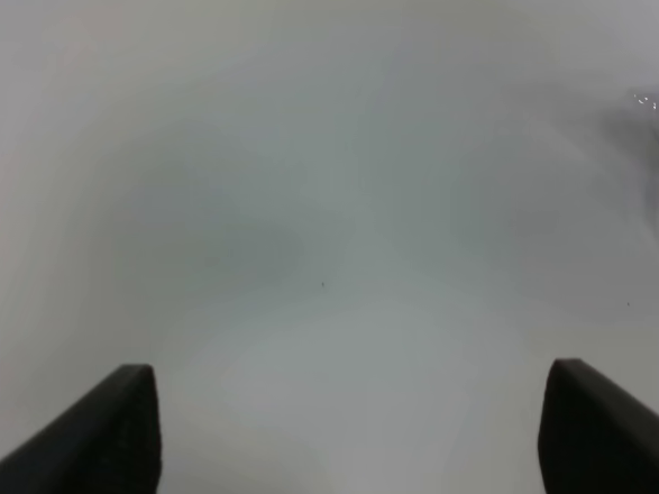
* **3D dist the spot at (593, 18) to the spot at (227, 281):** 40.3 centimetres.
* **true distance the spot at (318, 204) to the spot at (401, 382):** 12.9 centimetres.
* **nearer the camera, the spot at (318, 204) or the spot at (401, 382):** The spot at (401, 382).
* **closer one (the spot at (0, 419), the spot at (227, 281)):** The spot at (0, 419).
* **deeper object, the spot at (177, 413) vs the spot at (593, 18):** The spot at (593, 18).
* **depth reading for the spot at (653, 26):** 58.2 centimetres.
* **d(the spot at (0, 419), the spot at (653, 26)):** 56.9 centimetres.
